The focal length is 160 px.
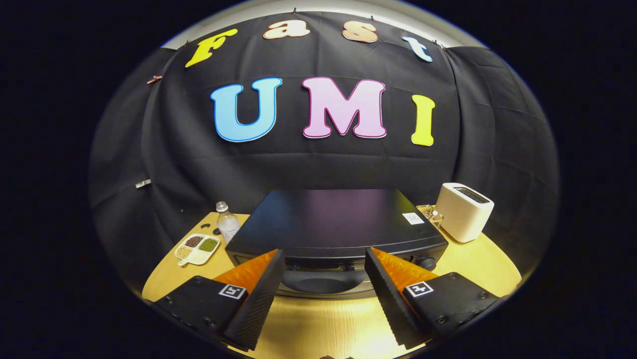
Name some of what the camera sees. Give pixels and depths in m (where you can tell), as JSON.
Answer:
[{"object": "clear bottle", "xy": [227, 222]}, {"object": "small round wooden bench", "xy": [318, 323]}, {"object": "white toaster", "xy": [464, 212]}, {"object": "black toaster oven", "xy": [333, 219], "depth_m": 0.266}]

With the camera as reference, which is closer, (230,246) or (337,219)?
(230,246)

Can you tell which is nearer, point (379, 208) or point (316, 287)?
point (316, 287)

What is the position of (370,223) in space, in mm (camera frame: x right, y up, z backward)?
(76, -68, -251)

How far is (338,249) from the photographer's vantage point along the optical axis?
0.647 feet

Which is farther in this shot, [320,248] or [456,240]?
[456,240]

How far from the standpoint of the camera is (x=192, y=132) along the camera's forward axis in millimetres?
532

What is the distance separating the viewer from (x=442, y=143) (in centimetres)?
72.4

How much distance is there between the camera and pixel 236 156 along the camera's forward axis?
0.624 metres

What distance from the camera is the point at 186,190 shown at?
1.989ft

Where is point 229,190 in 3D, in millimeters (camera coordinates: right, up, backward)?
(-436, -24, -669)

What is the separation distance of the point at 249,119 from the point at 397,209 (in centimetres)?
65.0

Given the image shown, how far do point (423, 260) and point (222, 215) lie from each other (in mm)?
418

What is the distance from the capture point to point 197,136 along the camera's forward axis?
545 mm

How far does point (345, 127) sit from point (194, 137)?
0.694 meters

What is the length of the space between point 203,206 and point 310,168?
59.5 cm

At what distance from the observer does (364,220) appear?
26.1 centimetres

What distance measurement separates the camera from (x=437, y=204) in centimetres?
51.9
